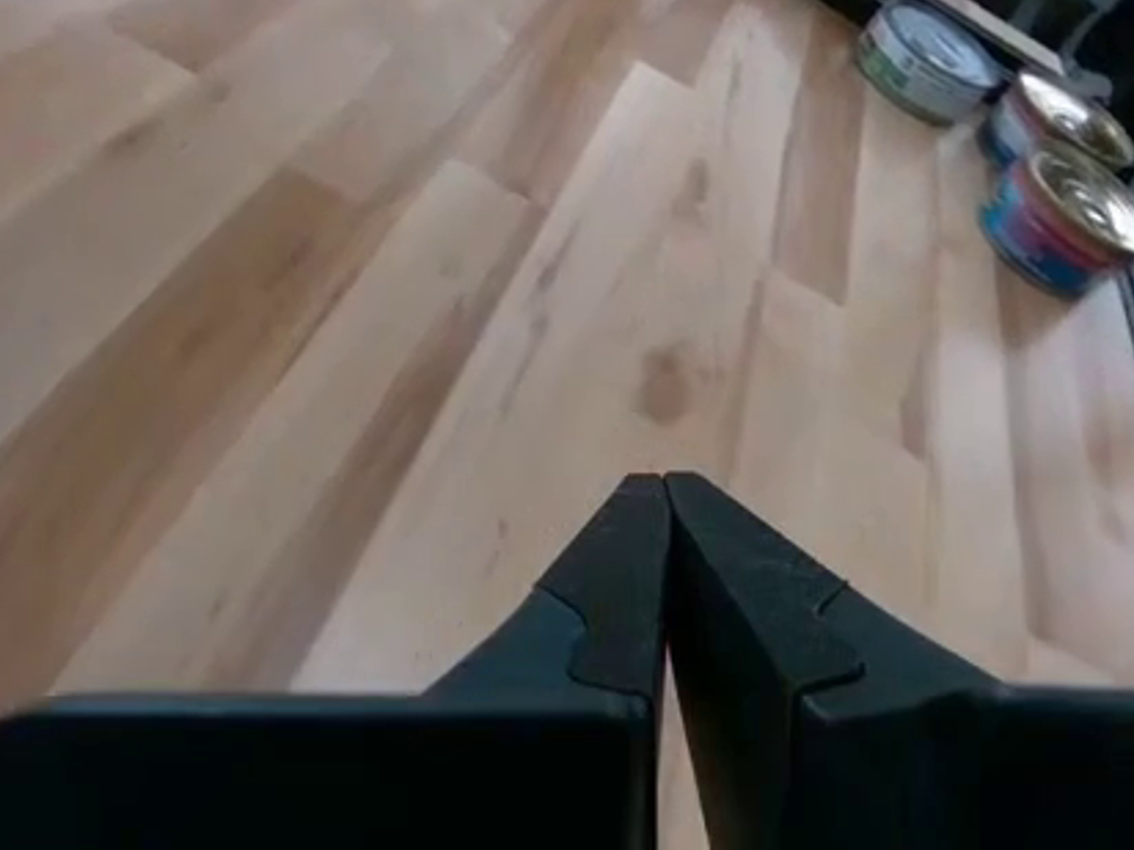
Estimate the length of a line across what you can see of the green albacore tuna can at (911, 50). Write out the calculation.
Physical size ~ 8.4 cm
Edge pixels: (873, 17), (975, 106)
Size in the image = sqrt((975 - 873)**2 + (106 - 17)**2) = 135 px
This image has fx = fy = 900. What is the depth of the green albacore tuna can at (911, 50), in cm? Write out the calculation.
Distance from the camera = focal length * physical size / size in the image = 900 * 8.4 / 135 = 56.0 cm
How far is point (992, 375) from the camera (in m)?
0.410
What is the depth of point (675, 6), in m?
0.503
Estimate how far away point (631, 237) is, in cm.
36.0
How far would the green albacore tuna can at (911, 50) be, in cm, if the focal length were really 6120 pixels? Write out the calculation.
Distance from the camera = focal length * physical size / size in the image = 6120 * 8.4 / 135 = 380.8 cm
